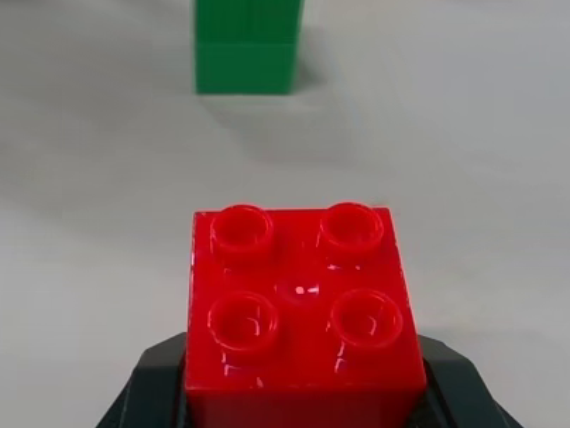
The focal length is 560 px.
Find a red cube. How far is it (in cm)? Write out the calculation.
Location: (304, 377)
Opposite edges: (186, 342), (416, 339)
Apparent span = √((416 - 186)² + (342 - 339)²) = 230 px
Actual span ≈ 3.1 cm
Depth = focal length · actual span / apparent span = 560 · 3.1 / 230 = 7.5 cm
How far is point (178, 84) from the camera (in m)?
0.177
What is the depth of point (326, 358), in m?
0.073
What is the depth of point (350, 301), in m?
0.075
